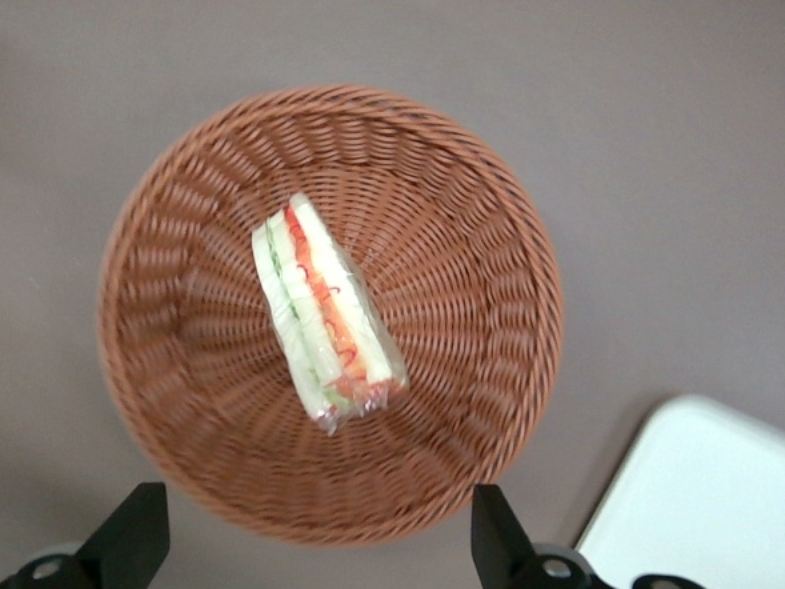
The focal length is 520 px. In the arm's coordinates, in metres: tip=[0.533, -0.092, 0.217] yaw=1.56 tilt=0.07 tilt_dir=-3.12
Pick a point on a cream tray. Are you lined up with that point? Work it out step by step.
Cream tray: at (705, 520)
Going straight down, the gripper lands at: (336, 414)
Offset right in the picture ≈ 0.276 m
Offset up in the picture ≈ -0.122 m
Picture right, in the arm's axes = (cos(yaw), sin(yaw)) = (cos(1.56), sin(1.56)) = (0.011, 1.000)
Picture up, in the arm's axes = (-sin(yaw), cos(yaw)) = (-1.000, 0.011)
Move = offset right × picture right + offset up × picture up = 0.276 × (0.011, 1.000) + (-0.122) × (-1.000, 0.011) = (0.125, 0.275) m
Goal = tip + move = (0.533, -0.092) + (0.125, 0.275) = (0.658, 0.183) m
Distance to move = √(0.125² + 0.275²) = 0.302 m
Lined up (within 0.02 m)? 0.302 ≥ 0.02, so no
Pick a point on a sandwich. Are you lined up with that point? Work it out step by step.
Sandwich: at (325, 313)
Going straight down, the gripper lands at: (336, 414)
Offset right in the picture ≈ -0.006 m
Offset up in the picture ≈ 0.048 m
Picture right, in the arm's axes = (cos(yaw), sin(yaw)) = (cos(1.56), sin(1.56)) = (0.011, 1.000)
Picture up, in the arm's axes = (-sin(yaw), cos(yaw)) = (-1.000, 0.011)
Move = offset right × picture right + offset up × picture up = -0.006 × (0.011, 1.000) + 0.048 × (-1.000, 0.011) = (-0.048, -0.005) m
Goal = tip + move = (0.533, -0.092) + (-0.048, -0.005) = (0.485, -0.097) m
Distance to move = √((-0.048)² + (-0.005)²) = 0.048 m
Lined up (within 0.02 m)? 0.048 ≥ 0.02, so no
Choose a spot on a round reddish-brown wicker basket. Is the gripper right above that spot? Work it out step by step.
Round reddish-brown wicker basket: at (465, 267)
Going straight down, the gripper lands at: (336, 414)
Offset right in the picture ≈ 0.086 m
Offset up in the picture ≈ 0.073 m
Picture right, in the arm's axes = (cos(yaw), sin(yaw)) = (cos(1.56), sin(1.56)) = (0.011, 1.000)
Picture up, in the arm's axes = (-sin(yaw), cos(yaw)) = (-1.000, 0.011)
Move = offset right × picture right + offset up × picture up = 0.086 × (0.011, 1.000) + 0.073 × (-1.000, 0.011) = (-0.072, 0.087) m
Goal = tip + move = (0.533, -0.092) + (-0.072, 0.087) = (0.461, -0.005) m
Distance to move = √((-0.072)² + 0.087²) = 0.113 m
Lined up (within 0.02 m)? 0.113 ≥ 0.02, so no
